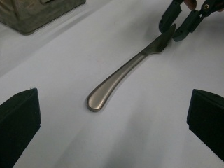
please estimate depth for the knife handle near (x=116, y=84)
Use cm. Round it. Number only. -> 18
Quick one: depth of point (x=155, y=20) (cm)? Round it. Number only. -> 29
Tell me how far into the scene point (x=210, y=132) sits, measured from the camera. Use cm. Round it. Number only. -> 8
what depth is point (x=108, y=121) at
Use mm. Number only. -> 148
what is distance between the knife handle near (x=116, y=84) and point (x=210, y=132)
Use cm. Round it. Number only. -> 11
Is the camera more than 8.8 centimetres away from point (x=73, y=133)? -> yes
